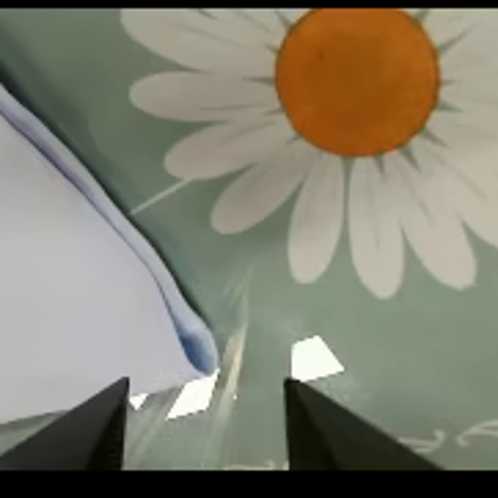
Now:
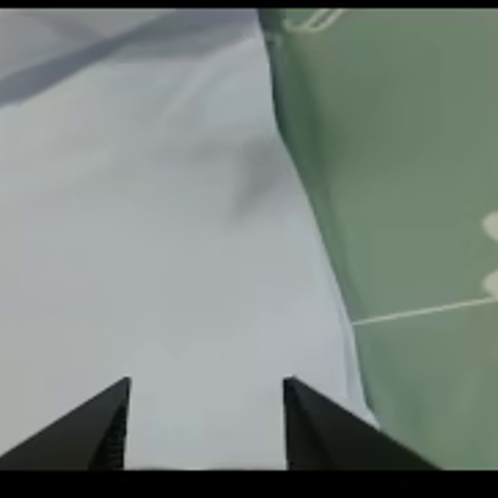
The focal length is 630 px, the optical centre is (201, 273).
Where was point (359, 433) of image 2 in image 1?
on the gripper
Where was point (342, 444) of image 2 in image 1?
on the gripper
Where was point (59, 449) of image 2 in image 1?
on the gripper
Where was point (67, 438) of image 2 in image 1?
on the gripper
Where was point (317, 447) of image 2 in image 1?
on the gripper
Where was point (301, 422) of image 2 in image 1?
on the gripper
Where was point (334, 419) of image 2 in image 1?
on the gripper
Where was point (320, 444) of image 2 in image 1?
on the gripper
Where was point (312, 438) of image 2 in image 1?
on the gripper
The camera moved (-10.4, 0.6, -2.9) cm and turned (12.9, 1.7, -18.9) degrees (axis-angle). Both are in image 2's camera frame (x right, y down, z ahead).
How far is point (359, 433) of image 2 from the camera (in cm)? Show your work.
Match in image 1: it moves with the camera, so can't triangulate
Depth ≈ 15.1 cm
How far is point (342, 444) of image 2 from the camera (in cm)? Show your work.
Match in image 1: it moves with the camera, so can't triangulate
Depth ≈ 14.5 cm
